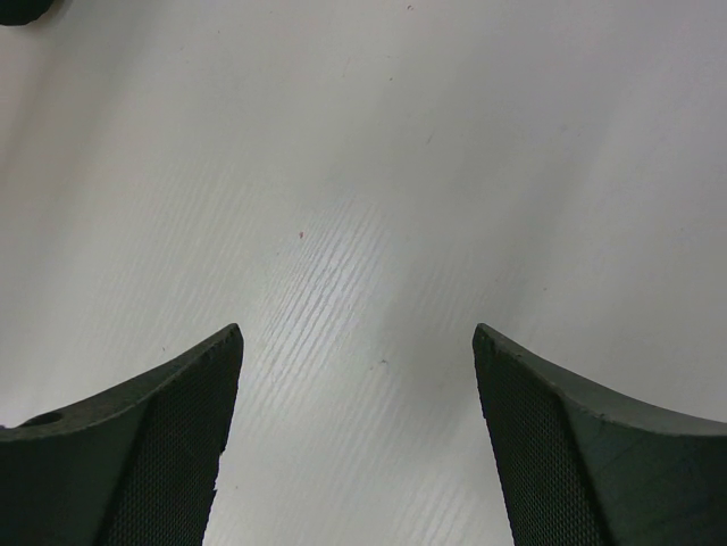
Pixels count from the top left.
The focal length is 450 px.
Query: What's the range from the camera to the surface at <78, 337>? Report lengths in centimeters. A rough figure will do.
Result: Estimated at 28 cm.
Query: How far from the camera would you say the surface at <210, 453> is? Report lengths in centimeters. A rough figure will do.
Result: It's about 12 cm away.
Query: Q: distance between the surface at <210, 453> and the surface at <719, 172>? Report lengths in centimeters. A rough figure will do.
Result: I get 24 cm.
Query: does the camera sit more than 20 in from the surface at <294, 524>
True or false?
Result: false
